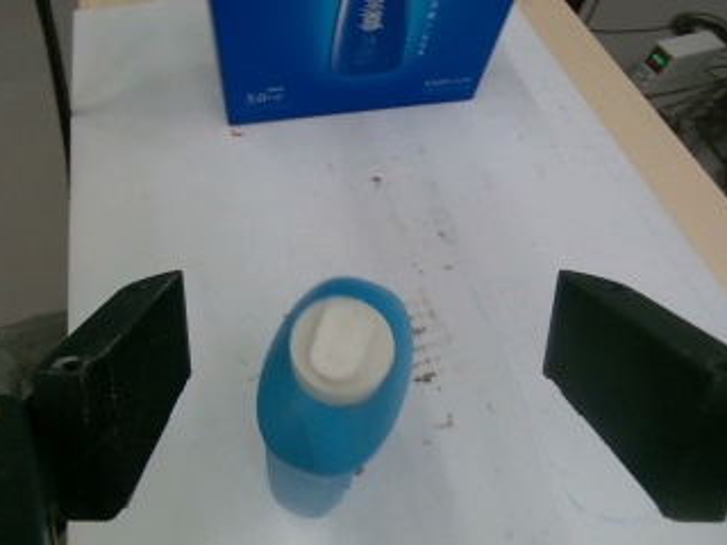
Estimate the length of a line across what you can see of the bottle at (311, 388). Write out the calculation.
Physical size ~ 4.8 cm
Edges: (264, 367), (391, 423)
Size in the image = sqrt((391 - 264)**2 + (423 - 367)**2) = 139 px
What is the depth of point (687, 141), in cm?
144.4
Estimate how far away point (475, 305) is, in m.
0.374
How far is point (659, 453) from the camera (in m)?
0.072
